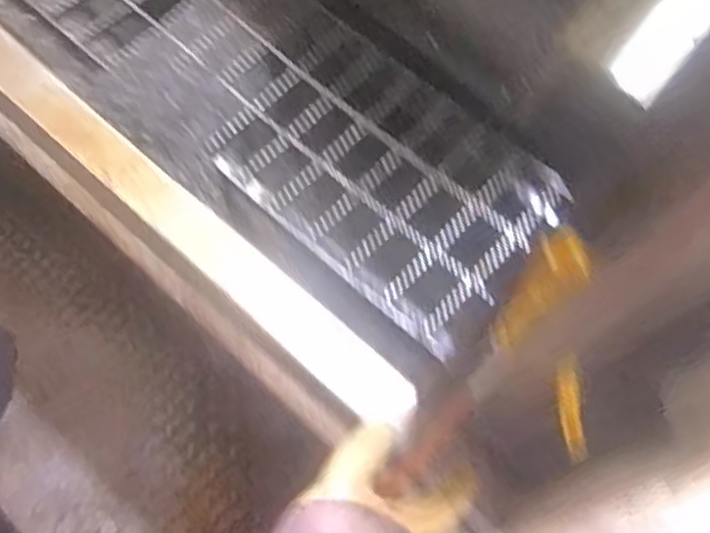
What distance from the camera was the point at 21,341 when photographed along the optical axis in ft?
4.038

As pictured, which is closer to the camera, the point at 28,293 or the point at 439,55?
the point at 439,55

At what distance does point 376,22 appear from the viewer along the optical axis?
1.143 meters

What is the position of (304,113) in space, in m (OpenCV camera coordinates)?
(-0.077, -0.227, 1.132)

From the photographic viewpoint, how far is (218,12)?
1172 mm

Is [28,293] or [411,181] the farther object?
[28,293]

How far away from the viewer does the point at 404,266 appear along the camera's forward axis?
1.042 meters

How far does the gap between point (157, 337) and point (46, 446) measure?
24.4cm

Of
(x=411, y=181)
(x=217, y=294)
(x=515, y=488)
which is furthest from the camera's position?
(x=411, y=181)

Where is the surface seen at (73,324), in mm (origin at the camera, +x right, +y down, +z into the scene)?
(-478, 98, 1260)

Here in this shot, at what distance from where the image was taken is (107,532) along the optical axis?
3.761 ft

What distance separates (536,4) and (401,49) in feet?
0.640

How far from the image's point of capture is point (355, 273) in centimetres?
103.1

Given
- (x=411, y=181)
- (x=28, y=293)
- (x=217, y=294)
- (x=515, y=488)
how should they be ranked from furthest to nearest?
(x=28, y=293) > (x=411, y=181) > (x=217, y=294) > (x=515, y=488)

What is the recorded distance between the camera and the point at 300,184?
1.095 meters

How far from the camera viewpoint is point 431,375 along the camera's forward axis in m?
0.977

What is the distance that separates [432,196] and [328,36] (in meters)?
0.299

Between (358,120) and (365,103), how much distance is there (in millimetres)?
37

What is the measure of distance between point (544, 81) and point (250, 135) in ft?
1.369

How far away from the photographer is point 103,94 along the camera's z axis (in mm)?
1072

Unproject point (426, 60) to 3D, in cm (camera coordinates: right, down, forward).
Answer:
(10.1, -30.1, 113.1)

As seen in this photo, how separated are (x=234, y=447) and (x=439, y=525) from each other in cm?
67.6

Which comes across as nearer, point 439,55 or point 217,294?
point 217,294
